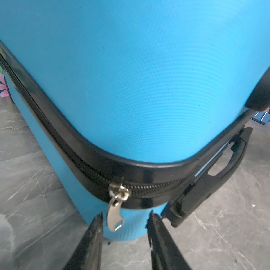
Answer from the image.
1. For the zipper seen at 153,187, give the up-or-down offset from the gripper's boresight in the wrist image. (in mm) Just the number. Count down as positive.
-21
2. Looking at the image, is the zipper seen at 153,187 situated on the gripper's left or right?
right
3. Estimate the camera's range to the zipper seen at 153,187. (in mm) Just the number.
92
